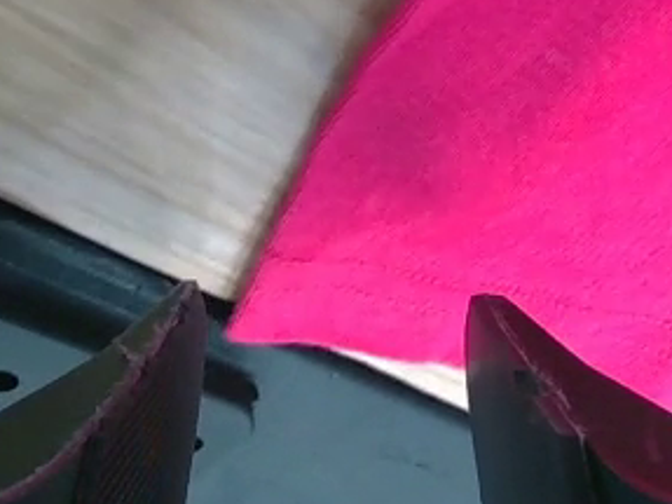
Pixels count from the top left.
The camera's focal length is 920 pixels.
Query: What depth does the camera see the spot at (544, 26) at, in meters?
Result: around 0.136 meters
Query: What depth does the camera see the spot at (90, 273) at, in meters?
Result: around 0.159 meters
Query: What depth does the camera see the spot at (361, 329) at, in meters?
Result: around 0.180 meters
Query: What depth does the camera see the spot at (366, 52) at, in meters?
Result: around 0.135 meters
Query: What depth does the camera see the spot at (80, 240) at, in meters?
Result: around 0.156 meters
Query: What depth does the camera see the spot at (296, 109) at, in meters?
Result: around 0.141 meters
